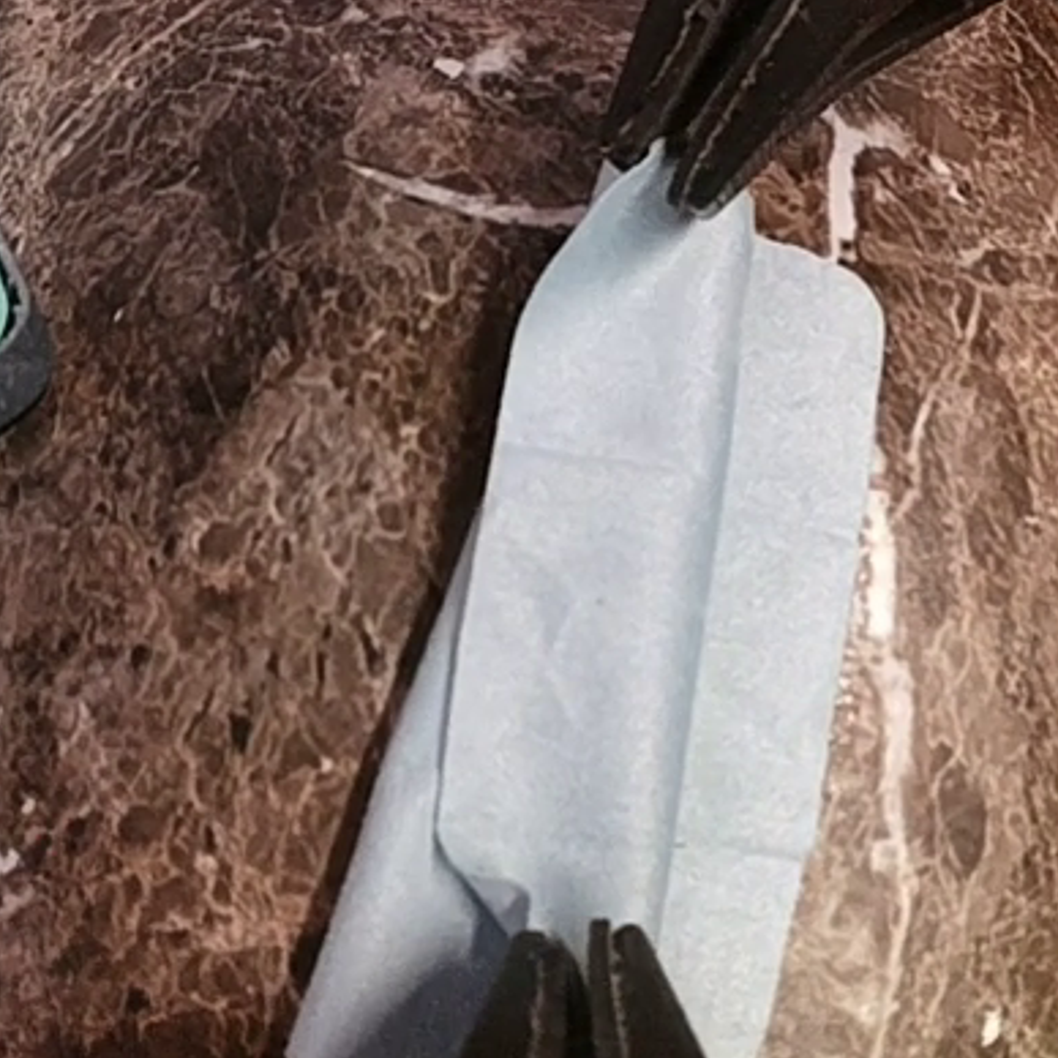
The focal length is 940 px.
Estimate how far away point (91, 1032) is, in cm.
9.4
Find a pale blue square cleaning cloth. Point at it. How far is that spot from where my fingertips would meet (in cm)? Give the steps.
Where the fingertips would meet: pixel (580, 963), depth ≈ 9.2 cm
Pale blue square cleaning cloth: pixel (609, 751), depth ≈ 11.2 cm
Ahead = object depth - fingertip depth = 11.2 - 9.2 = 2.0 cm
Right of the fingertips ≈ 0.4 cm
Down from the fingertips ≈ -1.9 cm
Straight-line distance = sqrt(ahead^2 + right^2 + down^2) = sqrt(2.0^2 + 0.4^2 + (-1.9)^2) = 2.8 cm
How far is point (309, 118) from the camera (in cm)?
15.6
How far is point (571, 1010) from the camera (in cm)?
7.6
